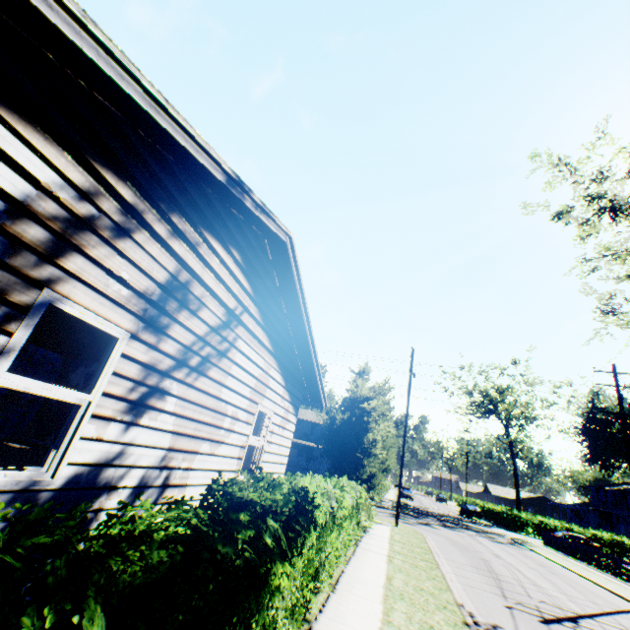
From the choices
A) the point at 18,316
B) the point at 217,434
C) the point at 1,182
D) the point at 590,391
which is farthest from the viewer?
the point at 590,391

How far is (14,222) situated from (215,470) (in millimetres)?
4774

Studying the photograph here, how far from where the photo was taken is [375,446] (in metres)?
13.7

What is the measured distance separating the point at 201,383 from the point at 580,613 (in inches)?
603

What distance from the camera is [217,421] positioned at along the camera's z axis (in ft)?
18.3

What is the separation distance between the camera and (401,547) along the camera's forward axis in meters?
13.8

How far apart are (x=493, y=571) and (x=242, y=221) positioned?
1815 centimetres

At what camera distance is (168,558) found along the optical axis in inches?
79.4

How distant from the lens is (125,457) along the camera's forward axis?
3775 mm

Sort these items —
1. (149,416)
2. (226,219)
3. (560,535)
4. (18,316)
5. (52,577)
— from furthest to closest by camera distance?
(560,535) > (226,219) > (149,416) > (18,316) > (52,577)

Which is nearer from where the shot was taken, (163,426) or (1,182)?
(1,182)

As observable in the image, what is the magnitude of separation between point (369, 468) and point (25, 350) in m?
14.2

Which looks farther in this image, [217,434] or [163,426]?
[217,434]

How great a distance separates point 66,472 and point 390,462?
14.3 metres

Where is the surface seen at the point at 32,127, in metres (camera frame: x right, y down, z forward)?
(-2.31, -1.53, 2.58)

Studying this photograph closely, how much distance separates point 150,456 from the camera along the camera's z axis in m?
4.15

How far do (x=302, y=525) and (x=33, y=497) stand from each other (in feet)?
10.9

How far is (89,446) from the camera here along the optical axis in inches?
131

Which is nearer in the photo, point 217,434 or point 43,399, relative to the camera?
point 217,434

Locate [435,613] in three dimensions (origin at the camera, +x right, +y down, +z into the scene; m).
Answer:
(2.87, 7.10, 7.48)

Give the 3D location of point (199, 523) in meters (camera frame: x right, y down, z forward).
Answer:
(-0.99, 1.77, 2.69)

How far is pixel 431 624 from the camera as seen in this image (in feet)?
22.5

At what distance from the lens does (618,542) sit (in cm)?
3712
